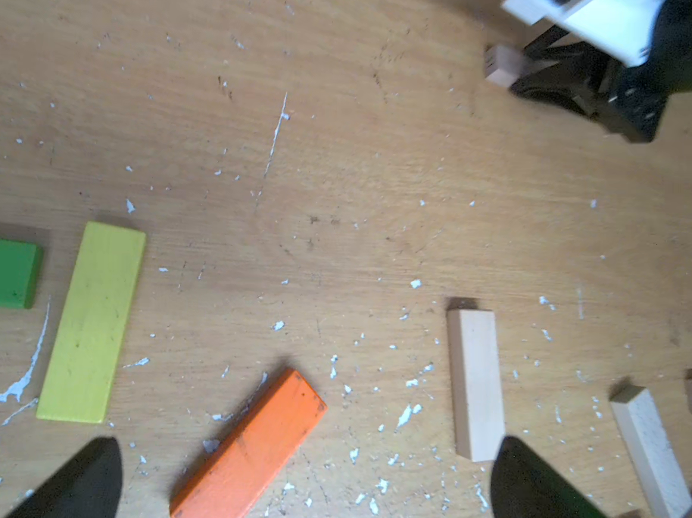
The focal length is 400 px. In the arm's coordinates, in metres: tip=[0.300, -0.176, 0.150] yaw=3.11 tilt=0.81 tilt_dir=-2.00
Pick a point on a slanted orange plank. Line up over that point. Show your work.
Slanted orange plank: pixel (246, 462)
Where the gripper would land: (202, 393)
Error right in the picture ≈ 0.023 m
Error up in the picture ≈ -0.031 m
Picture right, in the arm's axes = (cos(yaw), sin(yaw)) = (cos(3.11), sin(3.11)) = (-1.000, 0.032)
Picture up, in the arm's axes = (-sin(yaw), cos(yaw)) = (-0.032, -1.000)
Move = error right × picture right + error up × picture up = 0.023 × (-1.000, 0.032) + (-0.031) × (-0.032, -1.000) = (-0.022, 0.032) m
Goal = tip + move = (0.300, -0.176) + (-0.022, 0.032) = (0.278, -0.144) m
Length of the move = √((-0.022)² + 0.032²) = 0.039 m
Already lined up (within 0.02 m)? 0.039 ≥ 0.02, so no
